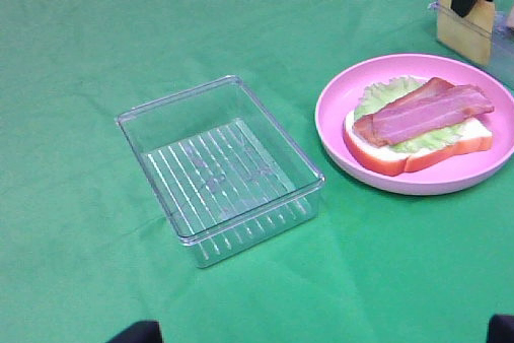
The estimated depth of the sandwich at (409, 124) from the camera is 50 centimeters.
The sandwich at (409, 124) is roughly 16 centimeters across.
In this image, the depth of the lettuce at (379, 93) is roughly 54 centimeters.
